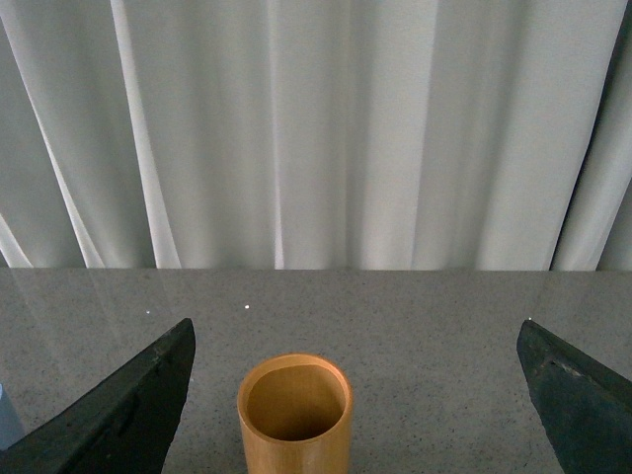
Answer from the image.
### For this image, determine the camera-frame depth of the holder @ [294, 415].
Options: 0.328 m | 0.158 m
0.328 m

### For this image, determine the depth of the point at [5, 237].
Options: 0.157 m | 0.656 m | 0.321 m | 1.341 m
0.656 m

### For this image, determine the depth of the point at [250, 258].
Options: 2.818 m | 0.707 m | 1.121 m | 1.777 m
0.707 m

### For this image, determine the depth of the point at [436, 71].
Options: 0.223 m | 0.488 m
0.488 m

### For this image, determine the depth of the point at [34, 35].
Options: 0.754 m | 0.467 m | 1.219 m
0.467 m

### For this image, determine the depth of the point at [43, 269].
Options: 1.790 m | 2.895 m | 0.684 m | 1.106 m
0.684 m

